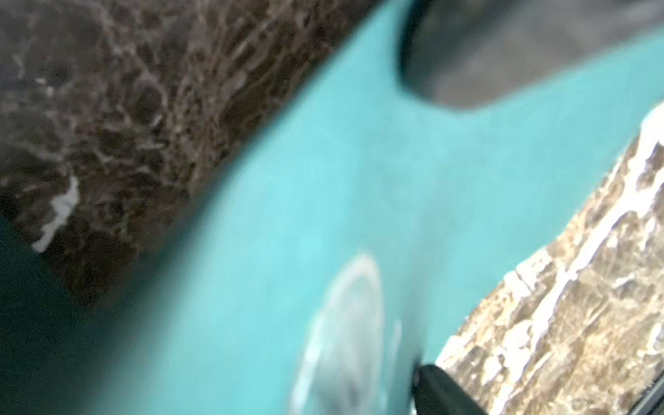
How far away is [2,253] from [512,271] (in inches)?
5.93

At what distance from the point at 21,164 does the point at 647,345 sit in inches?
9.82

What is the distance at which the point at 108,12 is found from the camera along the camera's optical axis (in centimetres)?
6.5

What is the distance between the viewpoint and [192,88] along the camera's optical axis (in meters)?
0.078

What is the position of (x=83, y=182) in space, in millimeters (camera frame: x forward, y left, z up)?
(73, 54, 5)

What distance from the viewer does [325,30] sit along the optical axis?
0.286 feet

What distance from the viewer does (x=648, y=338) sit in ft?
0.670

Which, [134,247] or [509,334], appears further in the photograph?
[509,334]

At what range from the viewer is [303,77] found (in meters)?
0.089

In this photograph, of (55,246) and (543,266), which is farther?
(543,266)

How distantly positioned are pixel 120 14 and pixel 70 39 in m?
0.011

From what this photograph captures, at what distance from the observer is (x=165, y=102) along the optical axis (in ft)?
0.249

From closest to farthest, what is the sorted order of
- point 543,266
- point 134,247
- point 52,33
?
point 52,33 → point 134,247 → point 543,266

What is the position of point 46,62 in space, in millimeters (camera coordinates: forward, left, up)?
(63, 55, 26)

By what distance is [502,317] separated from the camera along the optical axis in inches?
6.06

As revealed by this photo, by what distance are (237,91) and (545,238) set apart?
0.374ft

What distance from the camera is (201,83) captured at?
7.8 cm
